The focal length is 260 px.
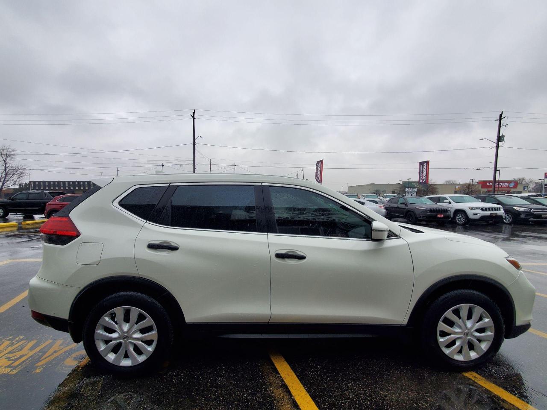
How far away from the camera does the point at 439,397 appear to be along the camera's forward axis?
206 cm

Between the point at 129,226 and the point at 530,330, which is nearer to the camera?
the point at 129,226

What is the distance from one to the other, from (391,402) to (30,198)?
23537 millimetres

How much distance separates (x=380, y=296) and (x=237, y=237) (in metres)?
1.36

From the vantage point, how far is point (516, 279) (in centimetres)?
240

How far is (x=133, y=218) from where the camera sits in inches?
92.7

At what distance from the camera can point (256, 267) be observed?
2240 mm

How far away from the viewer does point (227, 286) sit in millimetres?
2254

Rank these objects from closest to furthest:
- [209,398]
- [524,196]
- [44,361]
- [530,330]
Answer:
[209,398] < [44,361] < [530,330] < [524,196]

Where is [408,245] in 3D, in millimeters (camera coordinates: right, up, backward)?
(1213, -367, -2373)

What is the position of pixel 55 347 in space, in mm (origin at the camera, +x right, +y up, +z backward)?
(-2283, -1487, -2760)

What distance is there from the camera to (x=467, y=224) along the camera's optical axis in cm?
1436

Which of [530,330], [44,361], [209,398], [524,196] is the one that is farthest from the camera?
[524,196]

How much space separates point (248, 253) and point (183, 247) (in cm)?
56

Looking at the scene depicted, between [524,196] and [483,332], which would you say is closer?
[483,332]

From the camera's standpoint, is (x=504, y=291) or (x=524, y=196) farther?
(x=524, y=196)

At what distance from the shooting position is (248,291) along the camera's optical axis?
7.44 feet

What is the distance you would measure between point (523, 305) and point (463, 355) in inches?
28.5

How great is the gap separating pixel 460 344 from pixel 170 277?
2.59 m

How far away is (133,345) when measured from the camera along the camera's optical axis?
226cm

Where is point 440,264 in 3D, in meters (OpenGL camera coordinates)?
(1.48, -0.52, -2.33)

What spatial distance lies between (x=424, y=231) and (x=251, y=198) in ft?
6.22

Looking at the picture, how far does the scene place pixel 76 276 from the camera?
2.21m
